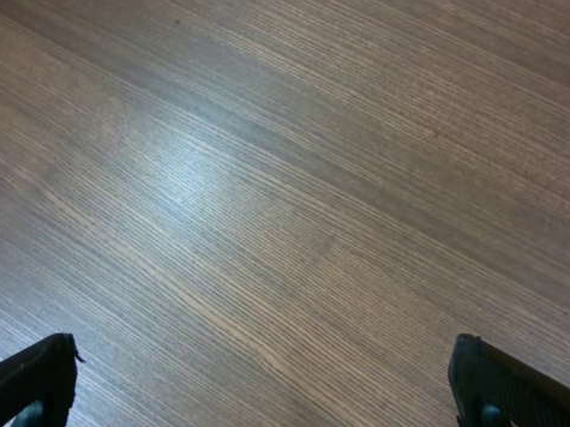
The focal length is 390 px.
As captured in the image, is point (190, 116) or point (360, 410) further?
point (190, 116)

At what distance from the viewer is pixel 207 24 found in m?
0.30

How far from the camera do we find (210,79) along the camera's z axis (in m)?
0.30

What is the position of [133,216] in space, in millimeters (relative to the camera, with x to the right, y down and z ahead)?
(-112, 2, 283)

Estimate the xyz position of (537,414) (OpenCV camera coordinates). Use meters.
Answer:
(0.043, 0.034, 0.068)

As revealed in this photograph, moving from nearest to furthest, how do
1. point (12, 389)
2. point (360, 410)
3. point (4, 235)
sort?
point (12, 389) → point (360, 410) → point (4, 235)

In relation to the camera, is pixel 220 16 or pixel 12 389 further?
pixel 220 16

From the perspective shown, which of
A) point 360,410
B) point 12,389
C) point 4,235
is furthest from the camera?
point 4,235

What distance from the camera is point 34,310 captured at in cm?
27.5

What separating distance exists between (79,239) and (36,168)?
68mm

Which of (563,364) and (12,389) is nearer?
(12,389)

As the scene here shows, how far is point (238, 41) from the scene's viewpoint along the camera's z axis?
0.989 feet

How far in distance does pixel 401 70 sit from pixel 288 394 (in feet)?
0.80

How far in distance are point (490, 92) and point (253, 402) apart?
27.5 cm

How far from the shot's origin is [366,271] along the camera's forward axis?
0.891 ft

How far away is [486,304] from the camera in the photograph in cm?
26.6

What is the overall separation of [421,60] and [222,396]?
0.28 meters

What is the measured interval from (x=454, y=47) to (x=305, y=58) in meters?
0.11

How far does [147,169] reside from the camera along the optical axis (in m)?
0.29

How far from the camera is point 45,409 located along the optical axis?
0.08 metres

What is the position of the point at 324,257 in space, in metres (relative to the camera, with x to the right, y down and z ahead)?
(0.027, 0.031, 0.274)

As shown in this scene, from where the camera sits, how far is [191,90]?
297mm

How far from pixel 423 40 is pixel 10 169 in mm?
332
